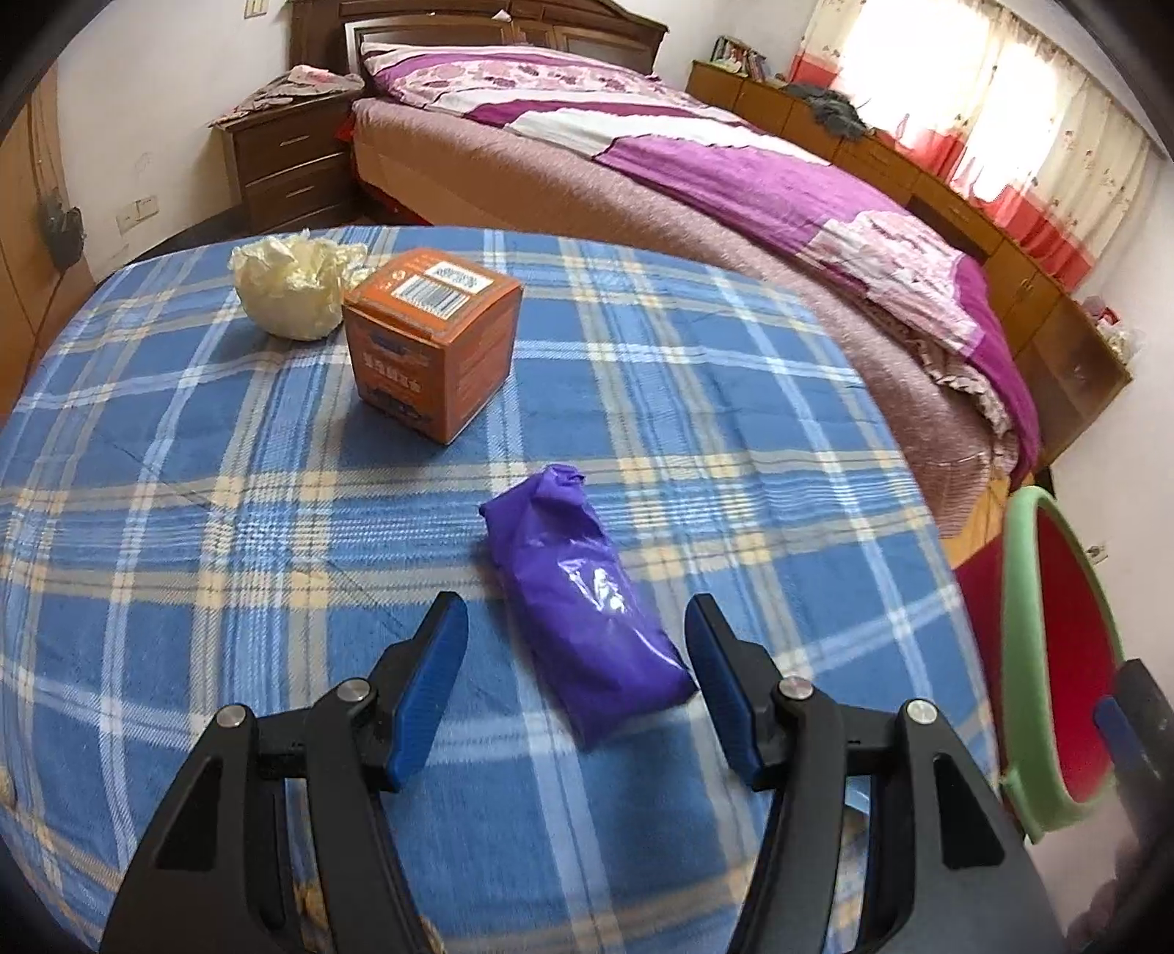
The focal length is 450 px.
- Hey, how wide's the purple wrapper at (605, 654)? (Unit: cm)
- That'd be about 3.2 cm.
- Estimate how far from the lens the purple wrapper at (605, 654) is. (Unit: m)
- It's roughly 0.106 m from the lens.
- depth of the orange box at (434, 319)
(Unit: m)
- About 0.120 m.
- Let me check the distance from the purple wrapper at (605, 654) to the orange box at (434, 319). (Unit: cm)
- Close to 10.3 cm.
